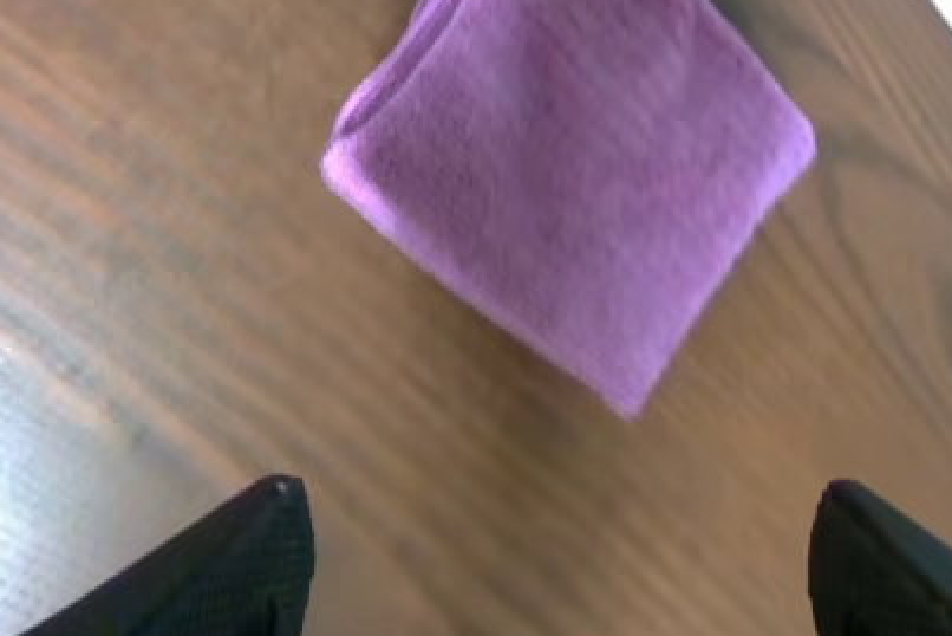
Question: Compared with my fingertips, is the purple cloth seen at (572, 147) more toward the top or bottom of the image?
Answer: top

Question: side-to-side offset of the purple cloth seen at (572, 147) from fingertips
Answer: 6 millimeters right

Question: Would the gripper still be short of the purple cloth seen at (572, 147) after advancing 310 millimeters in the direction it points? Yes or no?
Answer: no

